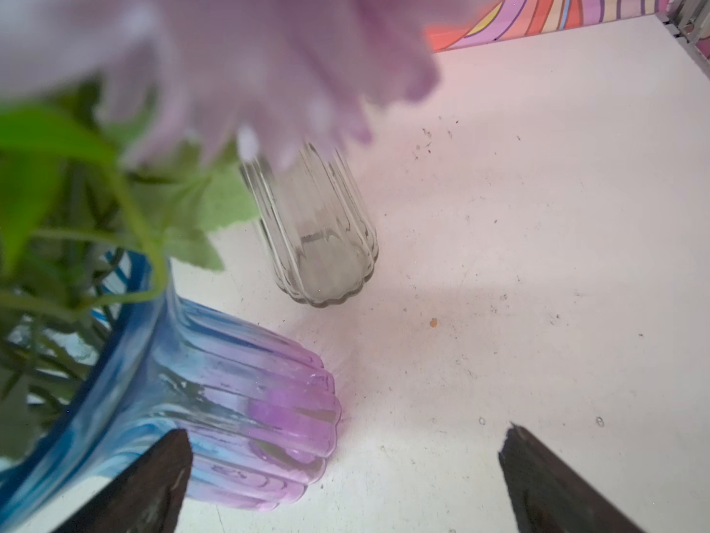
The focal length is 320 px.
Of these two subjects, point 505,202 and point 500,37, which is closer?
point 505,202

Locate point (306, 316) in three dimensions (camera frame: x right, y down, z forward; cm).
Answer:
(-4.7, 4.3, 30.4)

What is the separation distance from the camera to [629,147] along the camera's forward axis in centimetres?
33.5

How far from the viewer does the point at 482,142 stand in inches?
14.57

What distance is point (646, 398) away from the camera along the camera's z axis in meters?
0.233

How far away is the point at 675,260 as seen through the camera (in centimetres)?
27.4

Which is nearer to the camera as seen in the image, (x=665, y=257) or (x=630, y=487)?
(x=630, y=487)

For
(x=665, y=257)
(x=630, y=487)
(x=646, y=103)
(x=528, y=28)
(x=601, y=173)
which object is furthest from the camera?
(x=528, y=28)

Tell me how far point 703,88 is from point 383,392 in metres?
0.452

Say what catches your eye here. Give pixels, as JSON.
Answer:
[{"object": "ribbed glass vase", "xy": [252, 398]}, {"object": "clear ribbed vase", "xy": [317, 241]}]

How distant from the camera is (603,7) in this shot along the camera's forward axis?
0.449 m

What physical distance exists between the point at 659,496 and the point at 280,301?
0.301 meters

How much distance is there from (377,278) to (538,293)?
13.9cm

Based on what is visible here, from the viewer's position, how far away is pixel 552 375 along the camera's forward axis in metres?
0.249

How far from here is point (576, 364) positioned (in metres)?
0.250

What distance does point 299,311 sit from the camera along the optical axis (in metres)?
0.307

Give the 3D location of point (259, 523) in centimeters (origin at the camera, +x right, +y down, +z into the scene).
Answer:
(-6.9, 17.3, 23.4)

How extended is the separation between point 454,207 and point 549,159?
4.43 inches
